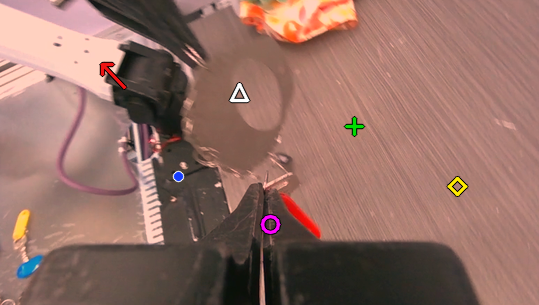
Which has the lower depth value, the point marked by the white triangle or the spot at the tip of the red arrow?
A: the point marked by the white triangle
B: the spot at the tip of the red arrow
B
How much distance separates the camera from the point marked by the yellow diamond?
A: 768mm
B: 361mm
B
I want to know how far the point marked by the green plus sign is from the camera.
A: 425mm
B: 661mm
A
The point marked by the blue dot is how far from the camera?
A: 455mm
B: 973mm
A
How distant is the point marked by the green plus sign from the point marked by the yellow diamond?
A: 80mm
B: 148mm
B
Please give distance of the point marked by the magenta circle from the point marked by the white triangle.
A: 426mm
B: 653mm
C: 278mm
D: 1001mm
A
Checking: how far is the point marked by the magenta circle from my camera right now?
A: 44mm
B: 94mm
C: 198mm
B
